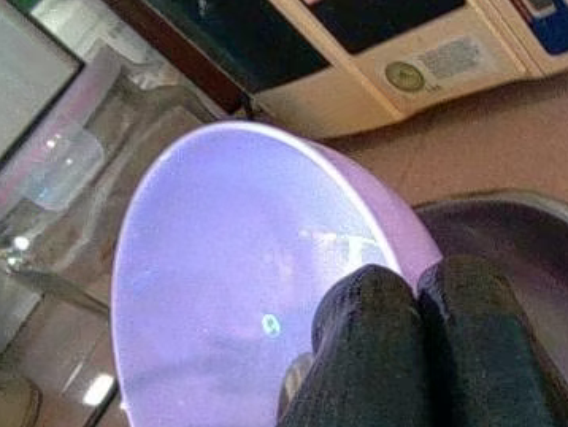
point (103, 196) camera range - 11.6 inches.
point (354, 83) camera range - 12.2 inches.
point (273, 81) camera range - 13.7 inches.
